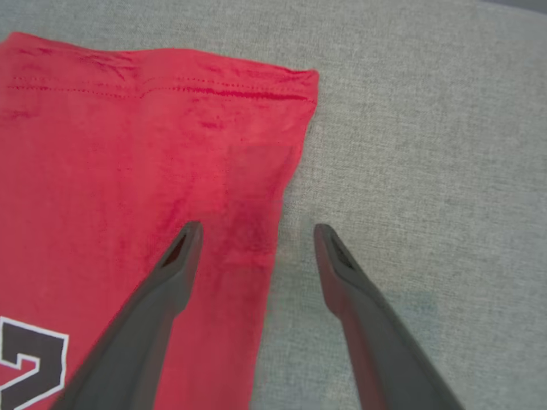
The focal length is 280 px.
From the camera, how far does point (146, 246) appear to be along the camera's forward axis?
13.0cm

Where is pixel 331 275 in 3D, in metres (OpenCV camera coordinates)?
(0.017, 0.022, 0.087)

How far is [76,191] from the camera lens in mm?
131

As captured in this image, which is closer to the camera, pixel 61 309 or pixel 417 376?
pixel 417 376

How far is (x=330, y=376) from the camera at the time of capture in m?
0.14

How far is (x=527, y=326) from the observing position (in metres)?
0.14

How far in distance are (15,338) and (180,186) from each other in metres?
0.12

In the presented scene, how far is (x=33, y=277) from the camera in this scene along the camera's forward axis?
0.425 ft

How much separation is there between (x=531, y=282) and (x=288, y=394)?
13.2 centimetres

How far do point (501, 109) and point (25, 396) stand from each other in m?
0.28

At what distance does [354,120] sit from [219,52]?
7.5cm

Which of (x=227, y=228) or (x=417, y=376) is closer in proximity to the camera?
(x=417, y=376)

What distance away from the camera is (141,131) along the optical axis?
5.14 inches

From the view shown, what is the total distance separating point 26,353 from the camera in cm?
13.0

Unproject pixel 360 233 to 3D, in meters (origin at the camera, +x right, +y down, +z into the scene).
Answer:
(0.041, 0.014, 0.138)

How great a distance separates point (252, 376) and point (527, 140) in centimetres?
17.8

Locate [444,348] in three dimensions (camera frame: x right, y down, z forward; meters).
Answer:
(0.083, 0.070, 0.142)

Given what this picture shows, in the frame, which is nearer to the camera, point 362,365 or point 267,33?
point 362,365

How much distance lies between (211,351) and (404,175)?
127mm

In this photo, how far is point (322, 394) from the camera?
139mm

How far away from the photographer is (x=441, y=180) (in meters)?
0.14
